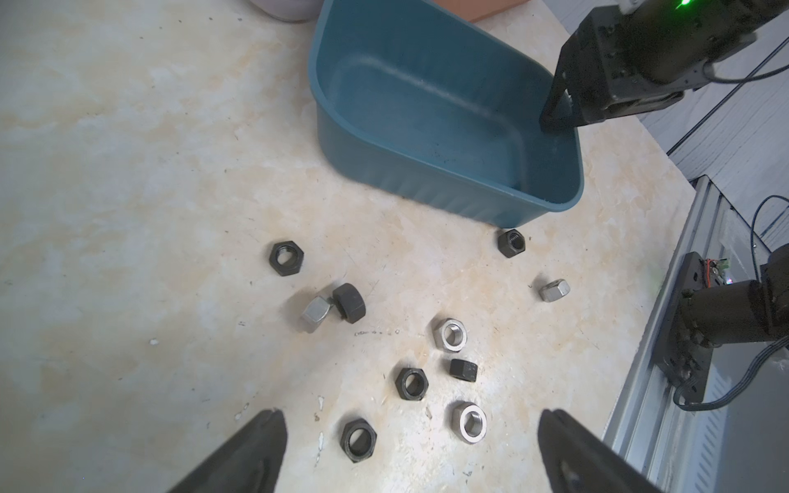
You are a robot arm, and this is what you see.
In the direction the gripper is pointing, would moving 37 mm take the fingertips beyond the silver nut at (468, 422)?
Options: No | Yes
No
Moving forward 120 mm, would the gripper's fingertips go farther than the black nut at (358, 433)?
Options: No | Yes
Yes
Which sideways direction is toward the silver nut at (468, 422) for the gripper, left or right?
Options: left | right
right
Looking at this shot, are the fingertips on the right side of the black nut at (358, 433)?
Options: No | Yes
Yes
